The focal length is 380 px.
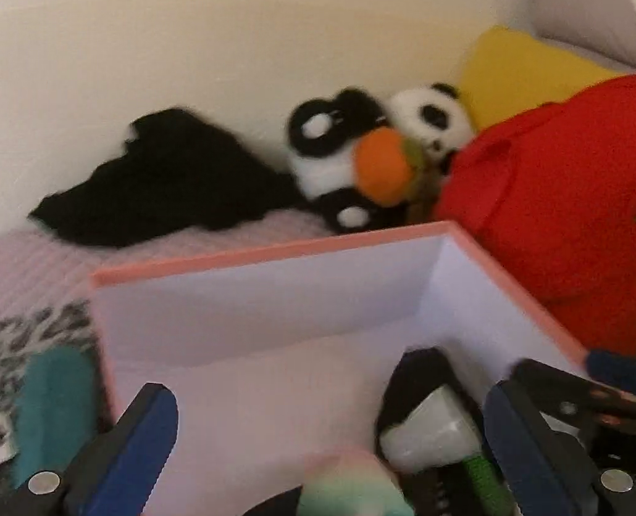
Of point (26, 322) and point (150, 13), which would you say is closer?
point (26, 322)

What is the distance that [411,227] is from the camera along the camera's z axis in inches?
15.75

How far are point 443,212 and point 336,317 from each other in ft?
0.587

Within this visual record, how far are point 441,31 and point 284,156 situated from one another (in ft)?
1.288

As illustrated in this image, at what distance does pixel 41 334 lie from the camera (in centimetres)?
36.1

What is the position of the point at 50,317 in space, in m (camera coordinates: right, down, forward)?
(-0.293, 0.066, 0.382)

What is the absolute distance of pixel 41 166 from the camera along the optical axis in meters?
0.532

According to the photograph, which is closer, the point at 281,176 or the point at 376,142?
the point at 376,142

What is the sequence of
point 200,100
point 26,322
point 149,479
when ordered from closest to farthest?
point 149,479 < point 26,322 < point 200,100

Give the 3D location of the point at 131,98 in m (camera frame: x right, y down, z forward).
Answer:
(-0.282, -0.239, 0.545)

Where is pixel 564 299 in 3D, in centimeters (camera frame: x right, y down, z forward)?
(28.6, 5.0, 41.8)

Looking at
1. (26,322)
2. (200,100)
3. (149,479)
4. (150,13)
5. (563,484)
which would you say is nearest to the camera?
(563,484)

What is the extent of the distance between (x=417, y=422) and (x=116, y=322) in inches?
9.80

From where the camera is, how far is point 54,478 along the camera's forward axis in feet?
0.225

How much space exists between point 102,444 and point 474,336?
380mm

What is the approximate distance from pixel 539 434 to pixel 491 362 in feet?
1.074

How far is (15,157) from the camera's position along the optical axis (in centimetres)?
50.2

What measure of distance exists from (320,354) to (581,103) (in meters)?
0.440

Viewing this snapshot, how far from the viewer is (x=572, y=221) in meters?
0.403

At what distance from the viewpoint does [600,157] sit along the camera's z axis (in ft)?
1.293

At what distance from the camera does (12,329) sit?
356 mm

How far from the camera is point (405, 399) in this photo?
13.23 inches

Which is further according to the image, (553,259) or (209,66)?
(209,66)
